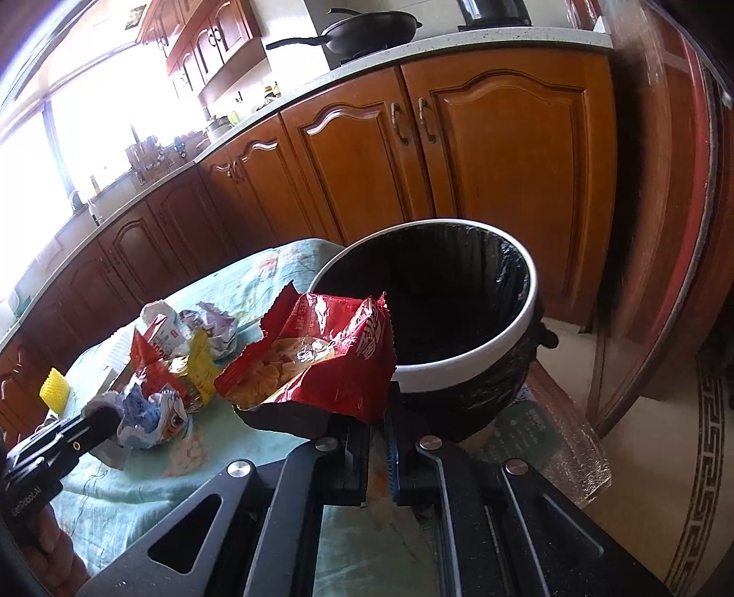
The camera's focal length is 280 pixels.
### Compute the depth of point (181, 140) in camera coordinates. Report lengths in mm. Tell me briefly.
Looks like 1315 mm.

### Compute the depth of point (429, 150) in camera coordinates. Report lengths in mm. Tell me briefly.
Looks like 567 mm.

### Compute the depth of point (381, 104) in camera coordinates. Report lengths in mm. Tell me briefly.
Looks like 531 mm.

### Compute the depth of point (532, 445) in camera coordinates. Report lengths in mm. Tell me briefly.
Looks like 300 mm.

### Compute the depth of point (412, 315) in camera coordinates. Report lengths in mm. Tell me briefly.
Looks like 343 mm.

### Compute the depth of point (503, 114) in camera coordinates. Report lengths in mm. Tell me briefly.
Looks like 410 mm.

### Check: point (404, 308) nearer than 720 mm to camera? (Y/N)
Y

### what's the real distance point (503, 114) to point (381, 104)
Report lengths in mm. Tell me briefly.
approx 285 mm

